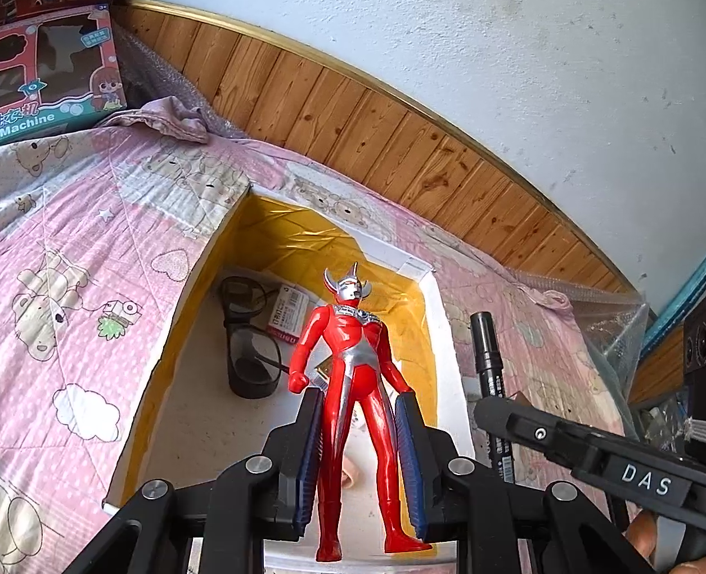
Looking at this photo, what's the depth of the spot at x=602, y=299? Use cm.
Close to 85.9 centimeters.

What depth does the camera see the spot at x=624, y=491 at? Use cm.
The camera is 7.1 centimeters from the spot at x=624, y=491.

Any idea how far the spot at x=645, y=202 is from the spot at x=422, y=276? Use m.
Roughly 0.798 meters in a straight line.

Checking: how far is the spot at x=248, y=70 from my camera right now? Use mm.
Roughly 563 millimeters from the viewpoint.

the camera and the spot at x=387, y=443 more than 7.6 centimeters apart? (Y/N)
Y

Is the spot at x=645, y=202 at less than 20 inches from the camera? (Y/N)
N

